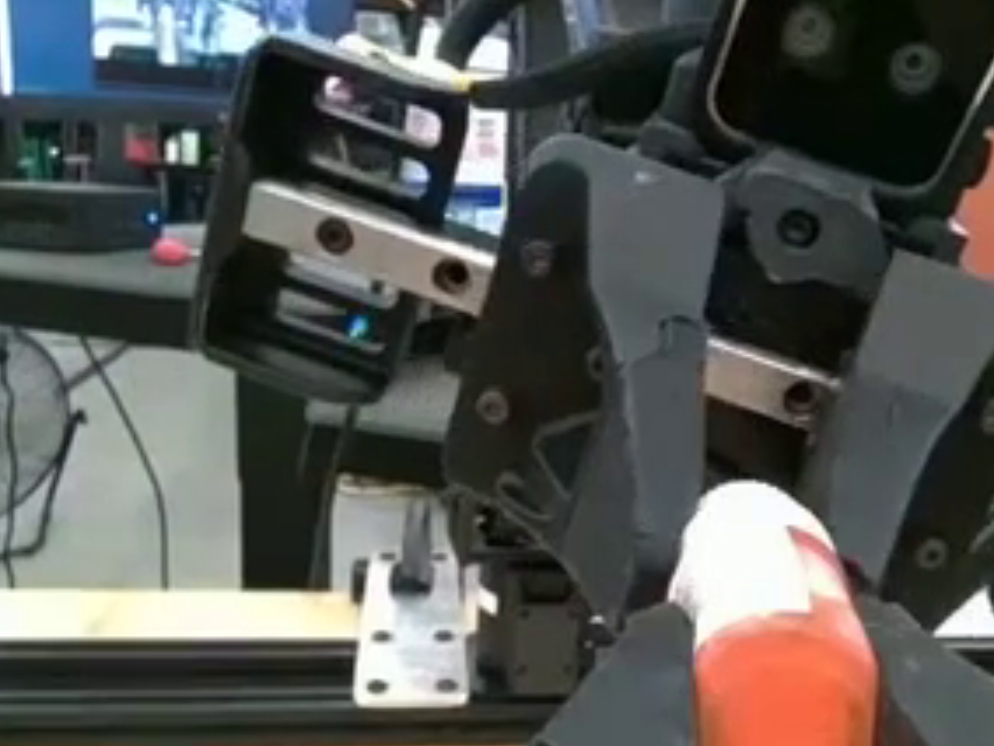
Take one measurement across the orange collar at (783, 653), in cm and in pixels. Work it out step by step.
Actual span ≈ 1.4 cm
Opposite edges: (696, 667), (865, 640)
Apparent span = √((865 - 696)² + (667 - 640)²) = 171 px
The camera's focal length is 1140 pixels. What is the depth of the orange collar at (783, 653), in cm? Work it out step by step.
Distance = focal length · actual span / apparent span = 1140 · 1.4 / 171 = 9.3 cm
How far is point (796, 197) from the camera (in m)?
0.194
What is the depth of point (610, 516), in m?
0.143
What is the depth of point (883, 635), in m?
0.097
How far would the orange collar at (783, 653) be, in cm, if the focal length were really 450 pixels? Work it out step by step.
Distance = focal length · actual span / apparent span = 450 · 1.4 / 171 = 3.7 cm
